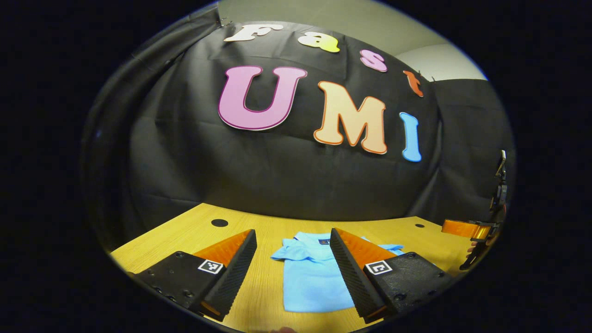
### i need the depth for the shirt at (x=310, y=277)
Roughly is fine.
22 cm.

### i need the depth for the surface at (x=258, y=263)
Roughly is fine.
25 cm.

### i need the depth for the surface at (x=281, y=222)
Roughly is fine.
51 cm.

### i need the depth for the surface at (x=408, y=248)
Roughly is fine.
31 cm.

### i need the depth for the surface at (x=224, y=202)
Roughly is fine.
53 cm.

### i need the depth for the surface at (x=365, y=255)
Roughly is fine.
8 cm.

